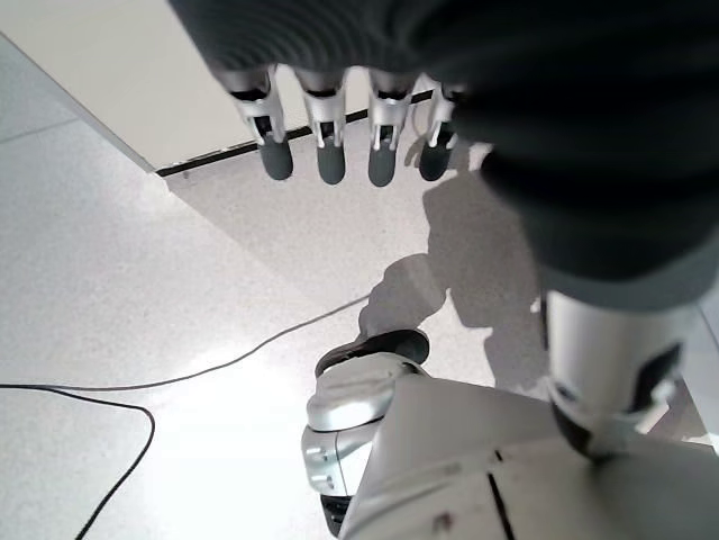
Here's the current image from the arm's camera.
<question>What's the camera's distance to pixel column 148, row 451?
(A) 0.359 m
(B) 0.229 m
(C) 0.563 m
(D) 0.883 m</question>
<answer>C</answer>
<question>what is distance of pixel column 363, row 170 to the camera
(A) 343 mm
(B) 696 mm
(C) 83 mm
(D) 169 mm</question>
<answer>B</answer>
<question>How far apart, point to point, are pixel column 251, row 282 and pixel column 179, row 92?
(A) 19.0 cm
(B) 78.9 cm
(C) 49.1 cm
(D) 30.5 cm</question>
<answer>D</answer>
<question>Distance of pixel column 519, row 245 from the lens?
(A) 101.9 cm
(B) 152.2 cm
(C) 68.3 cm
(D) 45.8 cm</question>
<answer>C</answer>
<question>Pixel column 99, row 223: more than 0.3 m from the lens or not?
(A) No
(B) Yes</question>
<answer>B</answer>
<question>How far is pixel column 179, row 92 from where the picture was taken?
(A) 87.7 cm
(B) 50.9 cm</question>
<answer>B</answer>
